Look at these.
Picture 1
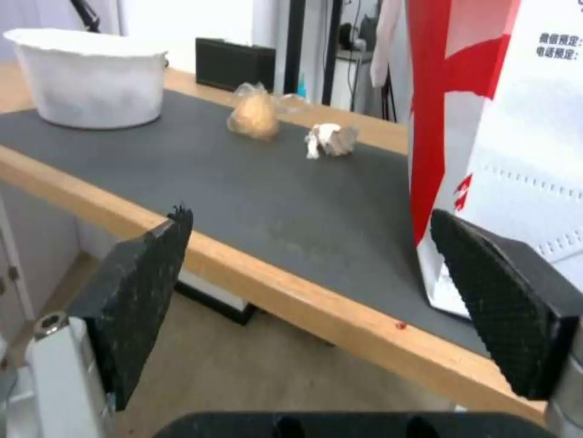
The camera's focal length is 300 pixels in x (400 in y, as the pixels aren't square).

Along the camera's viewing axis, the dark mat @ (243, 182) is 395 mm out.
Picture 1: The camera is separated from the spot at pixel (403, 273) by 285 mm.
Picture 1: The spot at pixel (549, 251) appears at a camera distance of 204 mm.
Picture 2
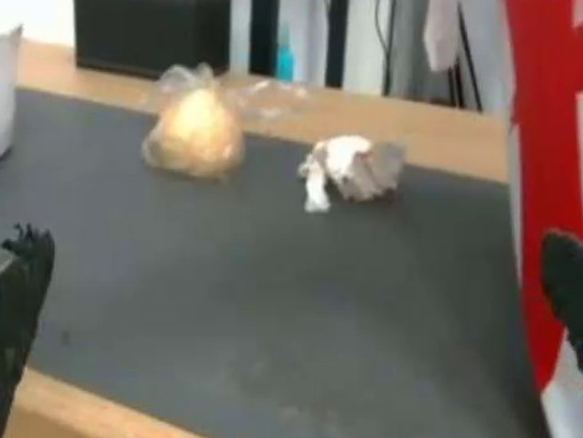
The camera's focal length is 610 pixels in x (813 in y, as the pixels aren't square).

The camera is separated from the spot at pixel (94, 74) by 868 mm.
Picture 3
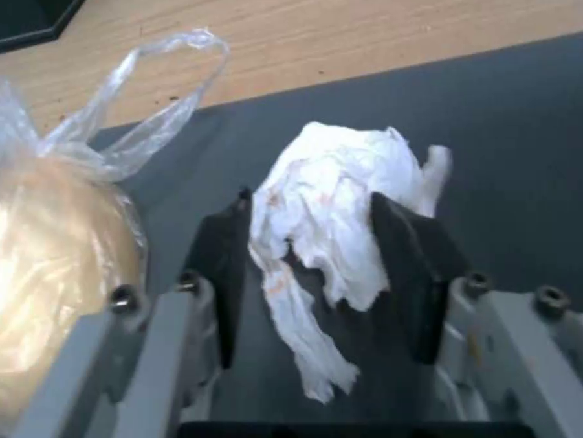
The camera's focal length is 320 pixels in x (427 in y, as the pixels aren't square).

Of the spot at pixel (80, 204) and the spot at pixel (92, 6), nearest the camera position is the spot at pixel (80, 204).
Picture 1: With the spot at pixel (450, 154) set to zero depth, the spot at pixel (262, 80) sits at 603 mm.
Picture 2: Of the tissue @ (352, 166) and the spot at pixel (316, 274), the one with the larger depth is the tissue @ (352, 166).
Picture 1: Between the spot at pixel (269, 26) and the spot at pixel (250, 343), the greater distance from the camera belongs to the spot at pixel (250, 343).
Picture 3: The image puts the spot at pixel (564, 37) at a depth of 178 mm.
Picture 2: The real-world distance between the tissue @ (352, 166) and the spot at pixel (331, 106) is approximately 303 mm.
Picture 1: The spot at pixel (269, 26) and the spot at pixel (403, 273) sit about 899 mm from each other.
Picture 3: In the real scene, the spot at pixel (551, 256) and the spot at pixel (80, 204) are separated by 180 mm, point to point.
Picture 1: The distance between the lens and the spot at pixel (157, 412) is 1018 mm.
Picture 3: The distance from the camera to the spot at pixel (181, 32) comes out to 268 mm.
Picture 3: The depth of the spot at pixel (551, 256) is 118 mm.
